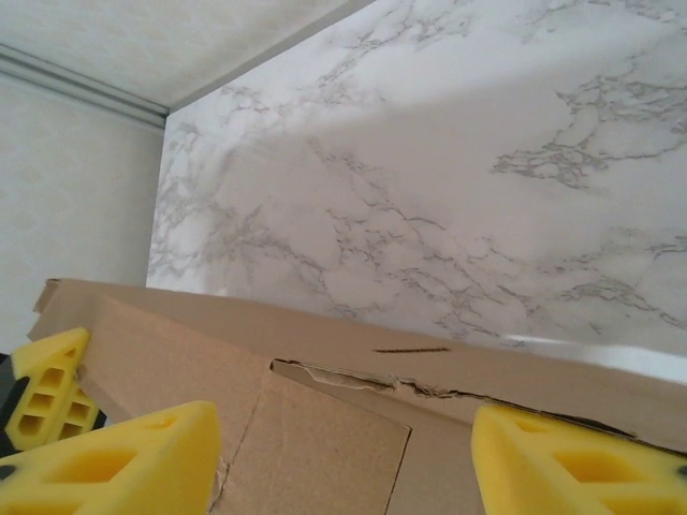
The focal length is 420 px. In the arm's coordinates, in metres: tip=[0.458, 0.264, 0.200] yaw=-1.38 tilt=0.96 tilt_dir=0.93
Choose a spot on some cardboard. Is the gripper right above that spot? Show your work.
Cardboard: pixel (347, 415)
Where the gripper would land: (412, 413)
Error right in the image ≈ -0.021 m
Error up in the image ≈ -0.002 m
Image right, in the arm's axes = (cos(yaw), sin(yaw)) = (cos(-1.38), sin(-1.38)) = (0.190, -0.982)
Image up, in the arm's axes = (-sin(yaw), cos(yaw)) = (0.982, 0.190)
Move = error right * image right + error up * image up = -0.021 * (0.190, -0.982) + (-0.002) * (0.982, 0.190) = (-0.006, 0.020) m
New position = tip + move = (0.458, 0.264) + (-0.006, 0.020) = (0.452, 0.284) m
Length of the move = sqrt((-0.006)^2 + 0.020^2) = 0.021 m
Lined up (within 0.02 m)? 0.021 >= 0.02, so no
